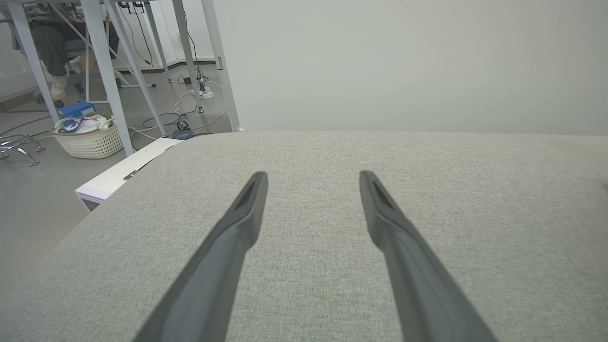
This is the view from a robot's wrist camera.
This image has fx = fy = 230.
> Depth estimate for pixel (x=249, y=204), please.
0.084 m
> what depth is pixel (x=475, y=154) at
0.333 m
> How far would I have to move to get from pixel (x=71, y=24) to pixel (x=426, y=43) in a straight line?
2.443 m
